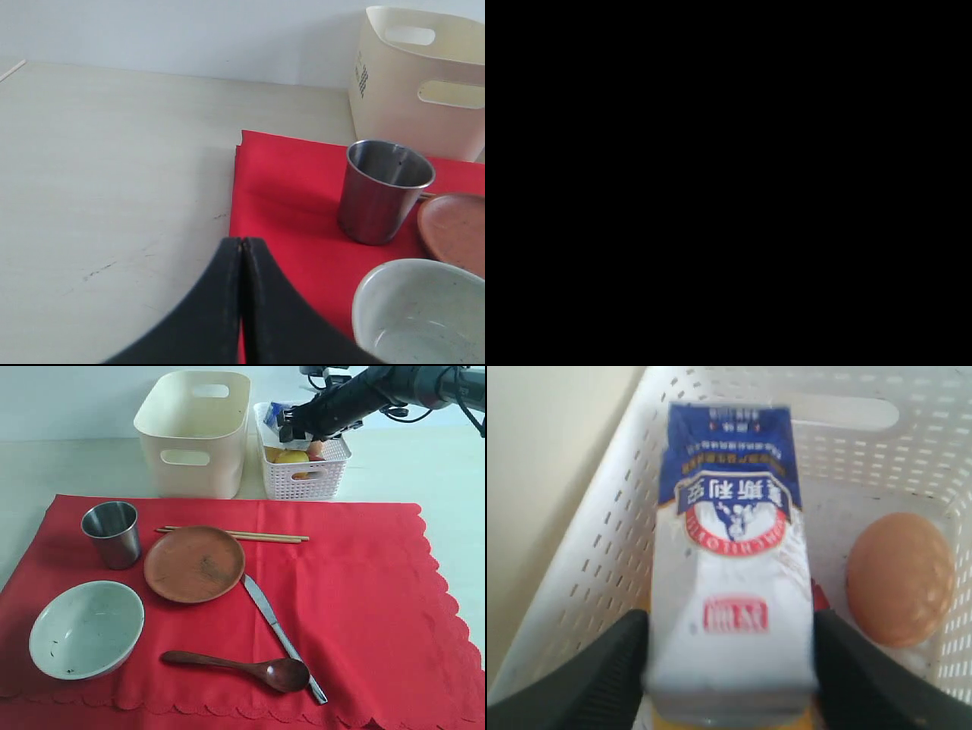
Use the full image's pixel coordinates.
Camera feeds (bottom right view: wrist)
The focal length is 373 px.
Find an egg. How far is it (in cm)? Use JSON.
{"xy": [900, 578], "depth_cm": 14.7}
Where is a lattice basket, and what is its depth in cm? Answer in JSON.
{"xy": [601, 563], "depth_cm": 14.9}
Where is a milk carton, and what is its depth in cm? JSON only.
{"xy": [730, 540], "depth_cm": 10.6}
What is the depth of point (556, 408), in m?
0.139
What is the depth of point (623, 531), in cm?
15.8
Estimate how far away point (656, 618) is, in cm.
10.1
